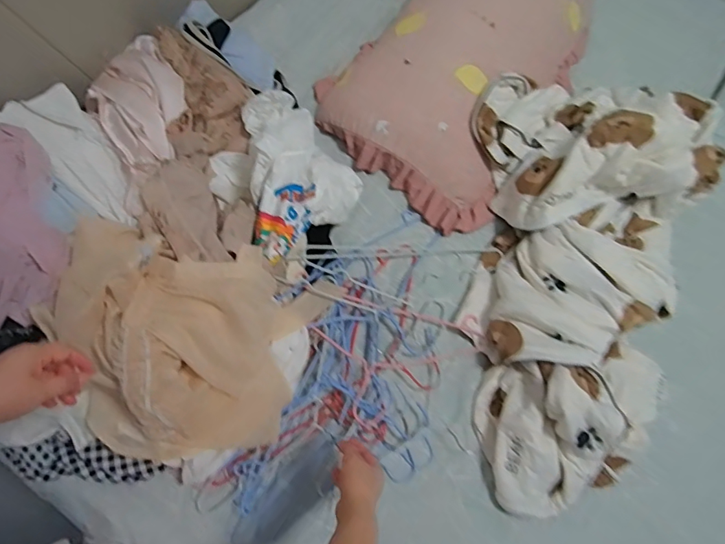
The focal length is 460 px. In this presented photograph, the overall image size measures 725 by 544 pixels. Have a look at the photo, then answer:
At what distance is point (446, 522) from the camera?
789 mm

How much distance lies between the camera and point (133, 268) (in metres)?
0.603

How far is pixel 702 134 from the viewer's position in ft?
2.887

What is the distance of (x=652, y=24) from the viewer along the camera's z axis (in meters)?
1.368

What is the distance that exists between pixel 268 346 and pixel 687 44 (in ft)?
4.421

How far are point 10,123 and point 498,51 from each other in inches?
36.26

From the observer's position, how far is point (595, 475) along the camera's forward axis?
2.511ft

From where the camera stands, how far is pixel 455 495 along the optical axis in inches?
31.39

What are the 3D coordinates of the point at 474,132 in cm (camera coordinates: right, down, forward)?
(21.6, -27.4, 93.5)

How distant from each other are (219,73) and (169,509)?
2.512 ft

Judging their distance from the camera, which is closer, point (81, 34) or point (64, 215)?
point (64, 215)

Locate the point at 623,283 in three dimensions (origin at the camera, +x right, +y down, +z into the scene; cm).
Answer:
(43.7, 1.9, 82.9)

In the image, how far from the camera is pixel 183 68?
848mm

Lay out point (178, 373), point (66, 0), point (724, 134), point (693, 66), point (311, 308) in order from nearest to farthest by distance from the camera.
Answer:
point (178, 373)
point (311, 308)
point (66, 0)
point (724, 134)
point (693, 66)

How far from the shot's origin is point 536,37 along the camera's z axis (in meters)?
1.044

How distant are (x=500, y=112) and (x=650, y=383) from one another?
570mm

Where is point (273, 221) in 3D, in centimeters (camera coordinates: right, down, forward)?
(-14.6, -8.3, 74.3)

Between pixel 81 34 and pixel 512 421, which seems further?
pixel 81 34

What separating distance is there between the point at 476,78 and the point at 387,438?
70.3 centimetres

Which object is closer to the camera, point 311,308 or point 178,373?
point 178,373

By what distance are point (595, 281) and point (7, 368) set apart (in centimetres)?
83.8

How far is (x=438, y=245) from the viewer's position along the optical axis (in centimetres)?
94.1

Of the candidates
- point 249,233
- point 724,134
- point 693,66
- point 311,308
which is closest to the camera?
point 249,233
